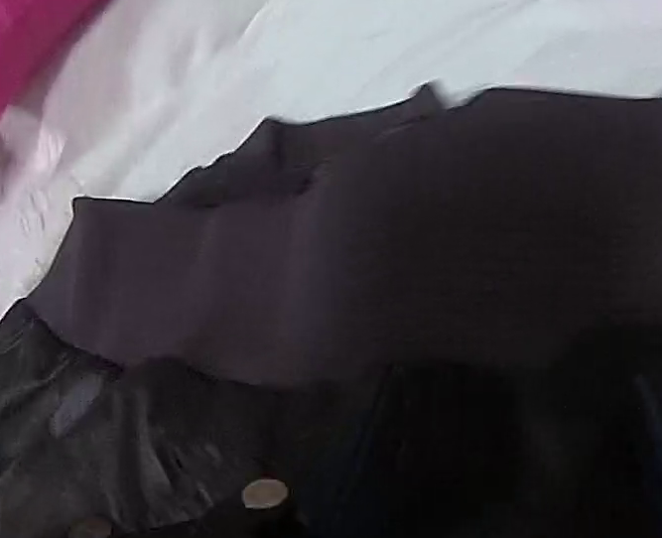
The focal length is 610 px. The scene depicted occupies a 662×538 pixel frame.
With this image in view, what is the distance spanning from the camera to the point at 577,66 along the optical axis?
0.823 feet

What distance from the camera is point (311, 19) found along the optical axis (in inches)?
15.58

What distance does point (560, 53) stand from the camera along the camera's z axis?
10.24 inches

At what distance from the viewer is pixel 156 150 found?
0.42 m

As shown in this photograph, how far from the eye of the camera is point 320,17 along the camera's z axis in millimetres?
390

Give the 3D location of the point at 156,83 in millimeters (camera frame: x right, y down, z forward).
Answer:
(-152, -146, 479)

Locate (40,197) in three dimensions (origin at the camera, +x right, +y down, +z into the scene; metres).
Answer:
(-0.256, -0.054, 0.483)

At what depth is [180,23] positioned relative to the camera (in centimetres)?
46.9

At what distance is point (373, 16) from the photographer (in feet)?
1.17

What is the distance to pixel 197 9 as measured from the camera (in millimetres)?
464

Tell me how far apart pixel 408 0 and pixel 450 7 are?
0.04 meters

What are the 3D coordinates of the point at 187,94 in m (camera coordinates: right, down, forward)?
(-0.114, -0.126, 0.442)

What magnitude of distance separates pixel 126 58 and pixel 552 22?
1.217ft

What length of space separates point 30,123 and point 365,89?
17.07 inches

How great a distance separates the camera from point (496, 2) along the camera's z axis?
0.991 ft
